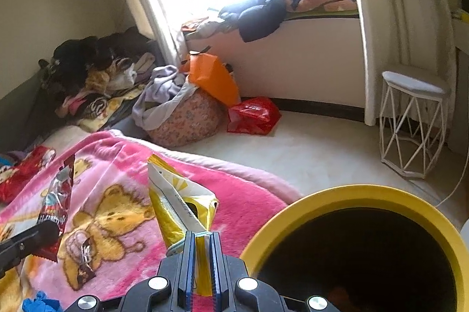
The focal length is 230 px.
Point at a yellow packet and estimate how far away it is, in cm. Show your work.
Position in the image: (184, 206)
Opposite edges: (161, 231), (214, 215)
Apparent size = √((214 - 161)² + (231 - 215)²) = 55 px
Real size ≈ 4.0 cm
Distance = focal length · real size / apparent size = 230 · 4.0 / 55 = 16.7 cm
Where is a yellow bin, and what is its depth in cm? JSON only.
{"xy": [379, 243], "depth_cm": 21.5}
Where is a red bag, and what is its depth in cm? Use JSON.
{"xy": [258, 114], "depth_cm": 137.1}
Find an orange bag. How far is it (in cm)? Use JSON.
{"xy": [208, 73], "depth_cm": 135.3}
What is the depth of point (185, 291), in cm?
7.7
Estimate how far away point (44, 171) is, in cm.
73.6
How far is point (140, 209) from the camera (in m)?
0.384
